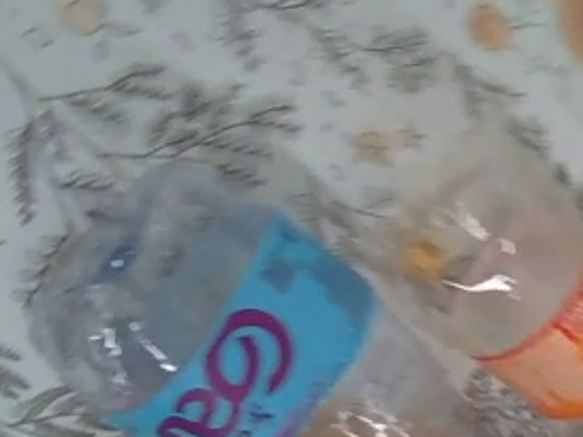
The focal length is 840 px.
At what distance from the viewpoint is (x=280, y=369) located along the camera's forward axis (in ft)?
0.66

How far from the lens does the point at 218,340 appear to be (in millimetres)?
194

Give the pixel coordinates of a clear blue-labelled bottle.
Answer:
(227, 363)

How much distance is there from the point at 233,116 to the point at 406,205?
0.07 metres

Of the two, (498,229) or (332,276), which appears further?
(498,229)

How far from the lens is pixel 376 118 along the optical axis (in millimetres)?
285

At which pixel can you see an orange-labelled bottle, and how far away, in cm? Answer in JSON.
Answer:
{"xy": [566, 318], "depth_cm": 24.1}

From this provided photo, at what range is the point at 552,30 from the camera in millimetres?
328

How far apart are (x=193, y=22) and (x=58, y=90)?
45 millimetres

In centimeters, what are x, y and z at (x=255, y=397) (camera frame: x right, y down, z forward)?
(-0.8, 4.3, 19.9)

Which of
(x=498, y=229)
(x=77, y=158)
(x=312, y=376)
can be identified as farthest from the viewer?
(x=498, y=229)

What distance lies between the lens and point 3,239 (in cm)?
22.6

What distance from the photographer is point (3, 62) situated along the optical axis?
9.10 inches

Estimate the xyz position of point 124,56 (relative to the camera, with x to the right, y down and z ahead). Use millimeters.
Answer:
(-45, -44, 247)

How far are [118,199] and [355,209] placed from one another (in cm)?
7.7

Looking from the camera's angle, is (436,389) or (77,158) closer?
(77,158)

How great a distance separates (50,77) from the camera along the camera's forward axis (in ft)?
0.78

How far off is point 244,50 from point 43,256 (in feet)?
0.28

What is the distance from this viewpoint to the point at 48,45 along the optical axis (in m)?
0.24
